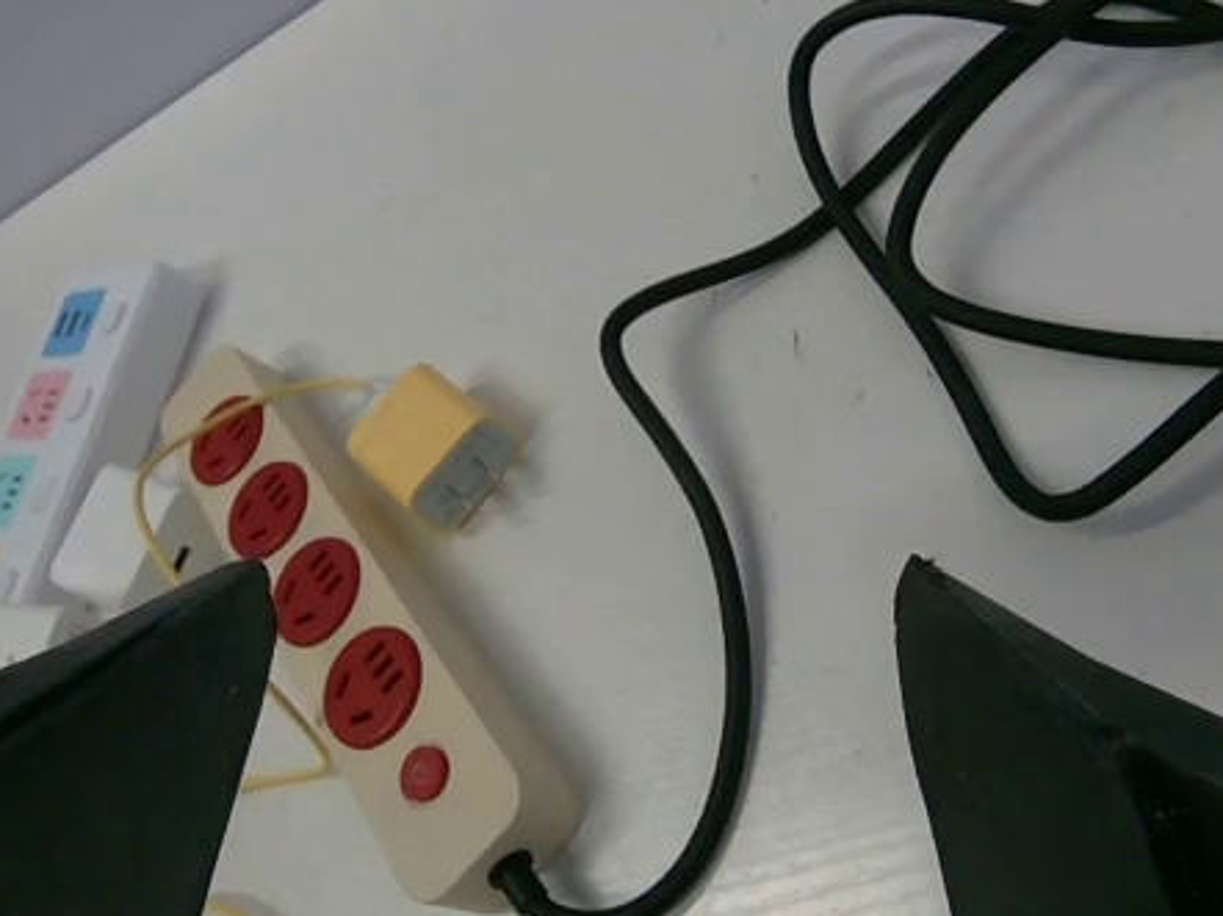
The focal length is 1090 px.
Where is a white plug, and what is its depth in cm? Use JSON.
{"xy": [106, 565], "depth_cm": 41.1}
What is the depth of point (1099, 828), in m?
0.086
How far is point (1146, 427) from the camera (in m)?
0.268
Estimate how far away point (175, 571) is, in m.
0.412
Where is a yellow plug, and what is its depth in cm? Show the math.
Position in the image: (424, 441)
Edge pixels: (381, 401), (487, 494)
Apparent size = √((487 − 381)² + (494 − 401)²) = 141 px
Physical size ≈ 4.9 cm
Distance = focal length × physical size ÷ apparent size = 1090 × 4.9 ÷ 141 = 37.9 cm
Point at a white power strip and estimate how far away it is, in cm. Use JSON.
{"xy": [106, 363], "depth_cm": 47.1}
